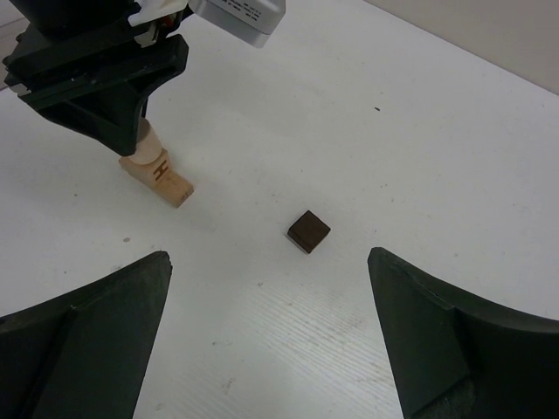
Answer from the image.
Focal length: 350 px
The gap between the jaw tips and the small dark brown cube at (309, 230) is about 7.2 inches.
